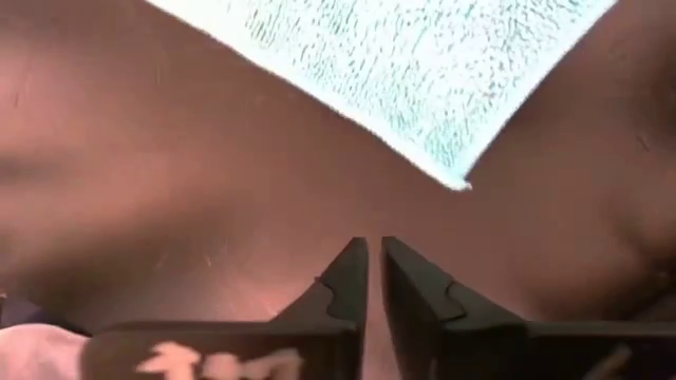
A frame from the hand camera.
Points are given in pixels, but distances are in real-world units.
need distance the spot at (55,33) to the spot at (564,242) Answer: 10.1 in
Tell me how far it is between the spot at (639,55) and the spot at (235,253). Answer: 8.0 in
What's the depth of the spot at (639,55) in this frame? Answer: 4.5 in
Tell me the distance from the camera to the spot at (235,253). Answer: 8.0 in
